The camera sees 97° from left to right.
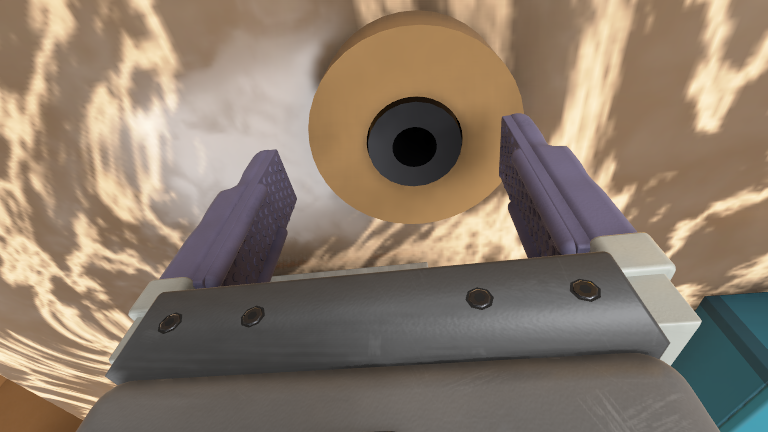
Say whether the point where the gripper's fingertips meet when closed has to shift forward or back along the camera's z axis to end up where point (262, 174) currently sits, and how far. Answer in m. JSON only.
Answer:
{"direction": "back", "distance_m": 0.019}

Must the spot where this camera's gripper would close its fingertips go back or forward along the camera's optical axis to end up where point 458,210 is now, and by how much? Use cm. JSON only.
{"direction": "forward", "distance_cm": 4.5}

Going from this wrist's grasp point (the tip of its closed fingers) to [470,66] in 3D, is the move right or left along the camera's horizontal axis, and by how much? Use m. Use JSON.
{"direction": "right", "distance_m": 0.035}

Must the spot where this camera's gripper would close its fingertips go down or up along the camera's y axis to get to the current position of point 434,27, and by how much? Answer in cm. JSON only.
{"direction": "up", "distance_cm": 5.2}

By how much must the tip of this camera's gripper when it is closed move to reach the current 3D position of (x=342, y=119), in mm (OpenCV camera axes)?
(-22, -22, 12)

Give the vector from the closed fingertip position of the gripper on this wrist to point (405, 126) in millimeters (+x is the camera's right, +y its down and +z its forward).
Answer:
(8, -18, 9)

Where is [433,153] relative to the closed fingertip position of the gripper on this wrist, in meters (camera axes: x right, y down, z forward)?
(0.023, -0.007, 0.021)

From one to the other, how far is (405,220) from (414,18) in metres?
0.10

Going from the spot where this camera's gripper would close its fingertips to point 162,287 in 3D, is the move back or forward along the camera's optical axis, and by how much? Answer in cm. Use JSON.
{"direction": "back", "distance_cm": 6.2}

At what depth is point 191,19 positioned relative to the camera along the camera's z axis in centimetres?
17.0

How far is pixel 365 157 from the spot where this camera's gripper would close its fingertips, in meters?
0.03

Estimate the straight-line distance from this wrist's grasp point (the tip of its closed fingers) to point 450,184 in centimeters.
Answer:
4.9

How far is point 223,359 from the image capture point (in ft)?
0.20

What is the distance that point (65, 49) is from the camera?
181 mm

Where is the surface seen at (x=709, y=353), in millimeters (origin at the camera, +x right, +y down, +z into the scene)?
(280, 118, 293)

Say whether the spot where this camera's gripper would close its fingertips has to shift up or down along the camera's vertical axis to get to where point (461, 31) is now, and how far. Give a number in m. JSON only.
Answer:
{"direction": "up", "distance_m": 0.052}

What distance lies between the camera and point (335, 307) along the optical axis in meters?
0.07

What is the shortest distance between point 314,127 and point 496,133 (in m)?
0.09

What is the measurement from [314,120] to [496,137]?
89 mm

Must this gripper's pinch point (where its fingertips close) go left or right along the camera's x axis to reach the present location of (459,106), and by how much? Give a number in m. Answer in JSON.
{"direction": "right", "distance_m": 0.033}
